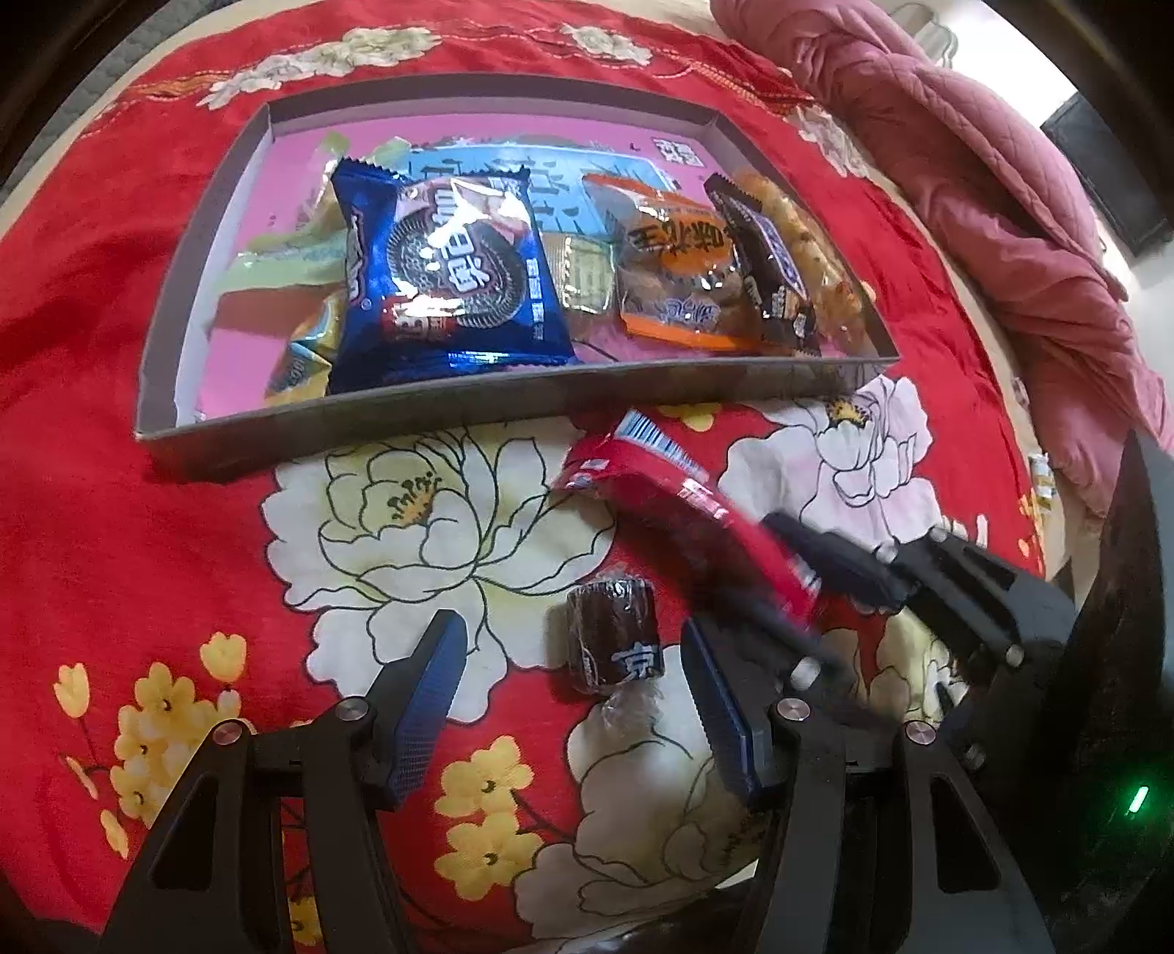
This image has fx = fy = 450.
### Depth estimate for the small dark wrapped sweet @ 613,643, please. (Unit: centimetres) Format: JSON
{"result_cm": 11.2}

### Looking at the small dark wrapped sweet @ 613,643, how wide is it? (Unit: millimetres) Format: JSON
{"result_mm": 24}

